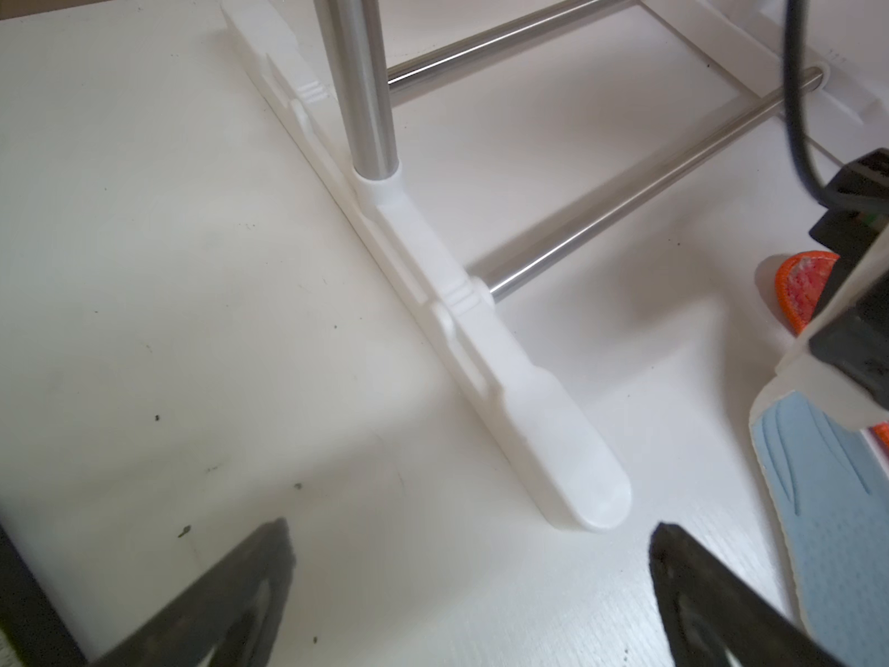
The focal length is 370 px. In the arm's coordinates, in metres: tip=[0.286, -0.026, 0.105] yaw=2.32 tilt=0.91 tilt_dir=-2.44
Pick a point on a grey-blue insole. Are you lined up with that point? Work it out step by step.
Grey-blue insole: at (878, 601)
Where the gripper would land, going straight down: (458, 531)
Error right in the image ~ 0.215 m
Error up in the image ~ -0.030 m
Image right, in the arm's axes = (cos(yaw), sin(yaw)) = (cos(2.32), sin(2.32)) = (-0.681, 0.732)
Image up, in the arm's axes = (-sin(yaw), cos(yaw)) = (-0.732, -0.681)
Move = error right * image right + error up * image up = 0.215 * (-0.681, 0.732) + (-0.030) * (-0.732, -0.681) = (-0.124, 0.178) m
Goal = tip + move = (0.286, -0.026) + (-0.124, 0.178) = (0.162, 0.152) m
Distance to move = sqrt((-0.124)**2 + 0.178**2) = 0.217 m
Lined up (within 0.02 m)? 0.217 >= 0.02, so no
